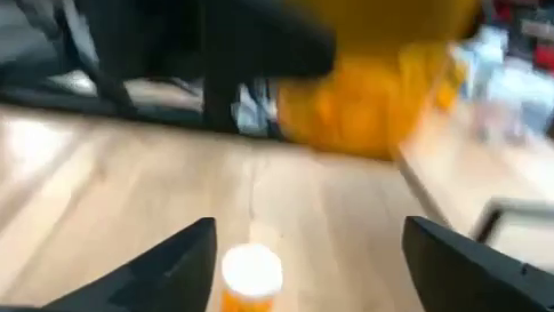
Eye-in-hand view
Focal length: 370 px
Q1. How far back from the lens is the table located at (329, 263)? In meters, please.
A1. It's 0.394 m away.

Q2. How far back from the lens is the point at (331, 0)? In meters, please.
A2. It's 0.108 m away.

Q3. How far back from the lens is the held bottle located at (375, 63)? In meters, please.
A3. It's 0.112 m away.

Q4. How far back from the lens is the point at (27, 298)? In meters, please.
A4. It's 0.290 m away.

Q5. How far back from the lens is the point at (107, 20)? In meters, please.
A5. It's 0.107 m away.

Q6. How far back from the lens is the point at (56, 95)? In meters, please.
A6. It's 0.563 m away.

